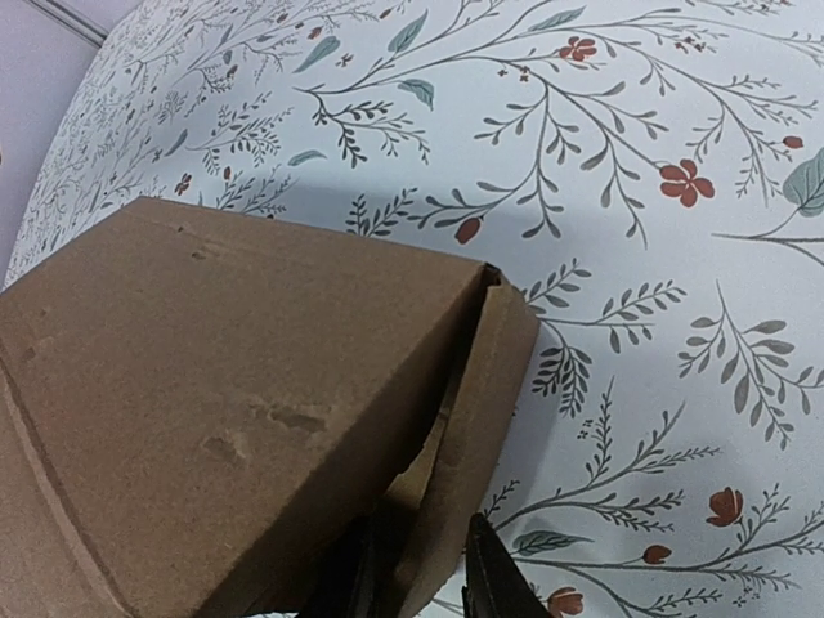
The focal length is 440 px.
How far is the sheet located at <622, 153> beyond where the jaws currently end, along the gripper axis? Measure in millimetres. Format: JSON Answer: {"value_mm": 84}
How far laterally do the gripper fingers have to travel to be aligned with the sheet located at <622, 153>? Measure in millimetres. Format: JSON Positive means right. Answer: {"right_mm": 73}
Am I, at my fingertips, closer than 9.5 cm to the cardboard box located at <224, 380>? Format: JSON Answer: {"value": true}
